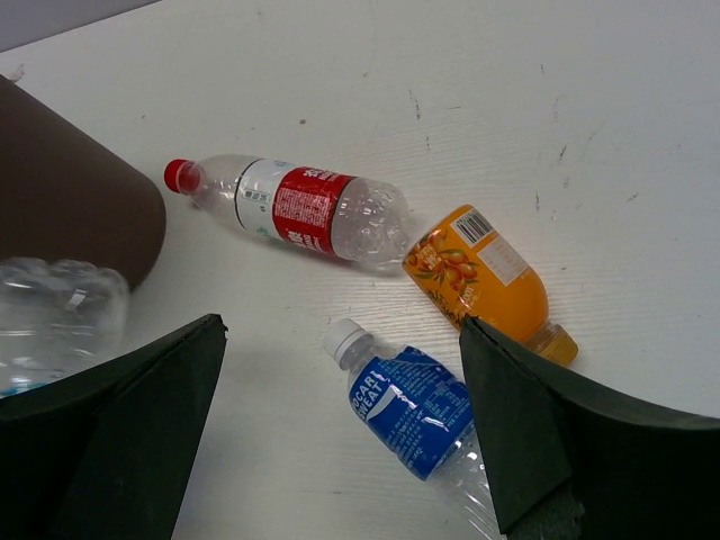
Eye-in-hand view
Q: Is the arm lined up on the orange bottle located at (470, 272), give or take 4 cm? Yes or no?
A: no
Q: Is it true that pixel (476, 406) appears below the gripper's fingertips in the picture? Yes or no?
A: Yes.
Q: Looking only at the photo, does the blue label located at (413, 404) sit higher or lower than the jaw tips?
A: In the photo, the blue label located at (413, 404) appears lower than the jaw tips.
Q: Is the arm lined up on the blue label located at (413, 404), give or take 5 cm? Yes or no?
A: no
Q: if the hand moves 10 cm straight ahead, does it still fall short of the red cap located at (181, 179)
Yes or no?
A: yes
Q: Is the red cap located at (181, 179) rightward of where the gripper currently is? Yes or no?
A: no
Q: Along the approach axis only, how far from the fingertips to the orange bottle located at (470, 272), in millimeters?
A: Estimated 86 mm.
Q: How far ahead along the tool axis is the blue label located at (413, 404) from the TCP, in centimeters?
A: Still 2.5 cm.
